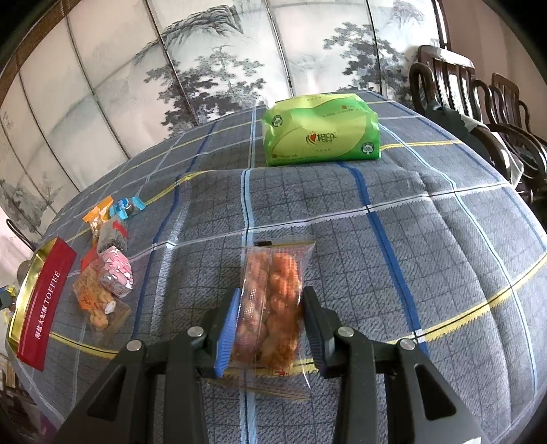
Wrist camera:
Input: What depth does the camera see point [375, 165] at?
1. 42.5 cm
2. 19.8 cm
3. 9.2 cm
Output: 2. 19.8 cm
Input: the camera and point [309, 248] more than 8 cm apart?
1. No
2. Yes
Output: 2. Yes
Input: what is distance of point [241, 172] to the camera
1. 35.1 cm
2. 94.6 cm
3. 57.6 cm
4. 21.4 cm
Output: 4. 21.4 cm
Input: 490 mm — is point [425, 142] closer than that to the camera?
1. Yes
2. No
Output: 1. Yes
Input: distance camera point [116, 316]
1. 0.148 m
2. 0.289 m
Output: 1. 0.148 m
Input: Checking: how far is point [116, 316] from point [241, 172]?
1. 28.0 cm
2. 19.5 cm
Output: 2. 19.5 cm
